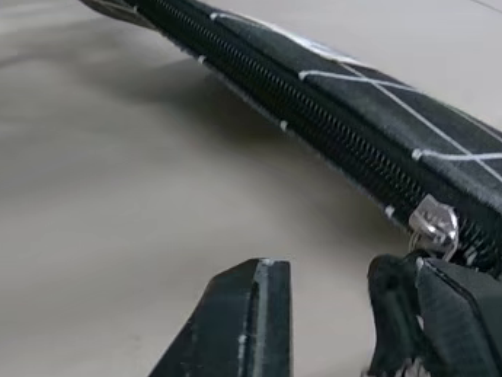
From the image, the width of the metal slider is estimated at 1.1 cm.
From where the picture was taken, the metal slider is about 12.3 cm away.
